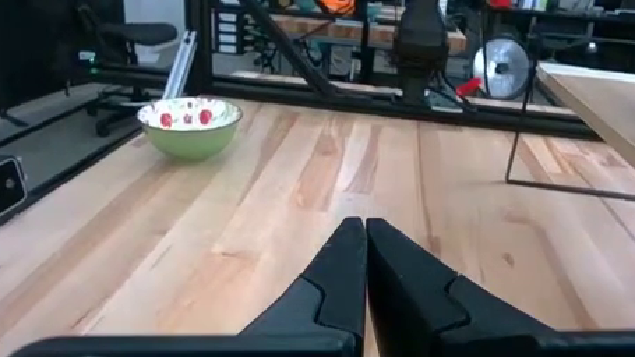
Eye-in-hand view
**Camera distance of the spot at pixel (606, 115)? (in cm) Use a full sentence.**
From the viewpoint of this photo, the spot at pixel (606, 115) is 32.7 centimeters away.

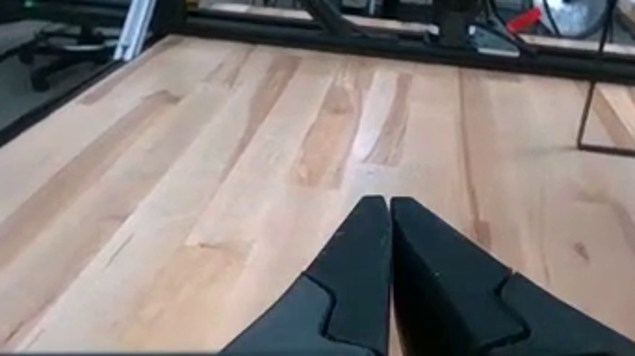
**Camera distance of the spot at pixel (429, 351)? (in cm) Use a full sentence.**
From the viewpoint of this photo, the spot at pixel (429, 351) is 8.0 centimeters away.

